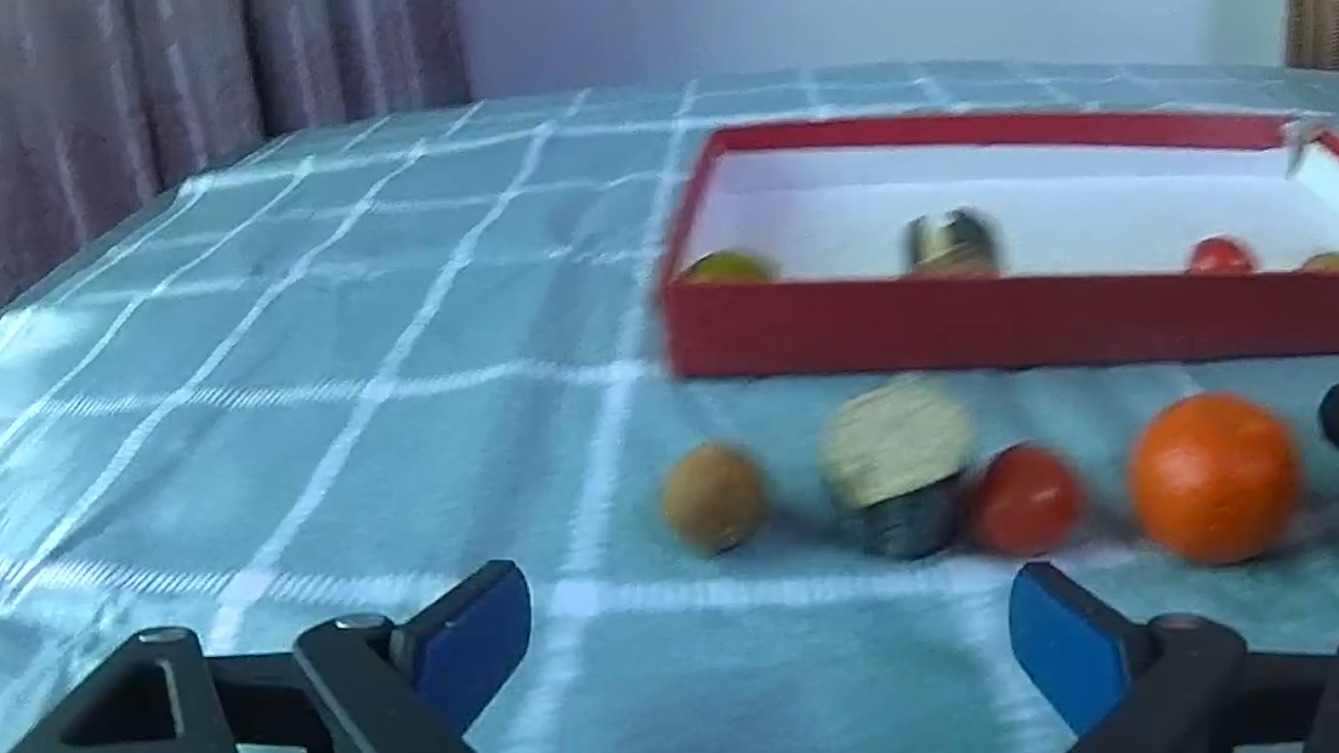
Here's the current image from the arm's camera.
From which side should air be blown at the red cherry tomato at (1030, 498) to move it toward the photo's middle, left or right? right
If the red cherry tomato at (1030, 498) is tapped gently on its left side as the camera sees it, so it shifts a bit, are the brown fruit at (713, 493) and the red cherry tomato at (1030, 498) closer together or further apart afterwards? further apart
